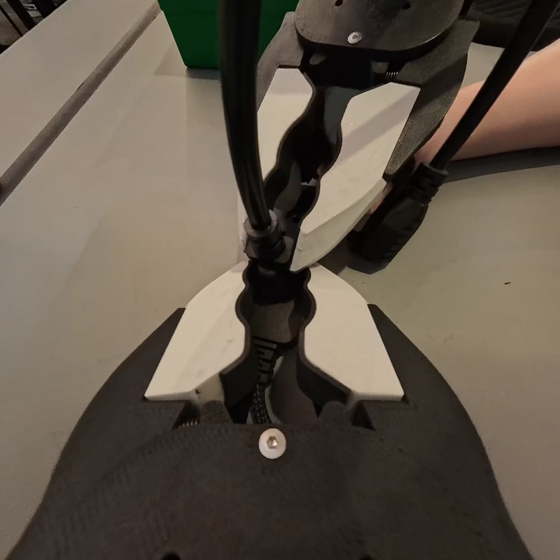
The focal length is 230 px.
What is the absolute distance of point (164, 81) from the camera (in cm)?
28.6

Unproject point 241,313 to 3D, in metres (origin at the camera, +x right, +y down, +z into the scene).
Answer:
(-0.016, 0.014, 0.097)

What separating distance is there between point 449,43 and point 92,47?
0.46 m

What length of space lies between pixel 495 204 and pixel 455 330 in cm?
12.3

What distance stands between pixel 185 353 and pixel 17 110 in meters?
0.40

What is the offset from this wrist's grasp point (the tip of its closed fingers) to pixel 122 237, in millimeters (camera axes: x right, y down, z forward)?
(-128, -26, 48)

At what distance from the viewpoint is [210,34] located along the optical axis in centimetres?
25.9

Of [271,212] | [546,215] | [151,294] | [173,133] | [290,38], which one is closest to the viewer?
[271,212]

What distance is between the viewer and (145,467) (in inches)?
1.83

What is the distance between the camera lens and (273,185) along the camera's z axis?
0.12 meters

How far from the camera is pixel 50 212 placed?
0.20m

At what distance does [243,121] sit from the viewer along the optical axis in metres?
0.06

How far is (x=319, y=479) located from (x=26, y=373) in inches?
7.87

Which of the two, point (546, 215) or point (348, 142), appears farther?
point (546, 215)

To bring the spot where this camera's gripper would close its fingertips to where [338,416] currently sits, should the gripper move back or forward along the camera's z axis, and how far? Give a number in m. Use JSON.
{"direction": "back", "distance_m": 0.086}

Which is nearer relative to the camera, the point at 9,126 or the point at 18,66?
the point at 9,126

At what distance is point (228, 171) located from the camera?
22.1 centimetres

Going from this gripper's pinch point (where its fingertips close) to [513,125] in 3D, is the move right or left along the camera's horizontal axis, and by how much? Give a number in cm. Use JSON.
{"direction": "right", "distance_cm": 18.8}

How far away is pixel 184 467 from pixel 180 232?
177 mm

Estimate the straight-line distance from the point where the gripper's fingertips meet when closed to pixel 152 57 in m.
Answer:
0.37

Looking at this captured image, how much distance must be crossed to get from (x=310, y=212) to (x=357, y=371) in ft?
0.22

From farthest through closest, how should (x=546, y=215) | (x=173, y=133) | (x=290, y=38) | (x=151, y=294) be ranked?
1. (x=173, y=133)
2. (x=546, y=215)
3. (x=151, y=294)
4. (x=290, y=38)

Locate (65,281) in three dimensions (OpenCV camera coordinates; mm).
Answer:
(-161, 1, 176)

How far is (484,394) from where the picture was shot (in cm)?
13.9

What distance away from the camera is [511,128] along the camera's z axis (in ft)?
0.62

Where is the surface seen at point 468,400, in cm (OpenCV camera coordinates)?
(11.1, 7.0, 13.8)
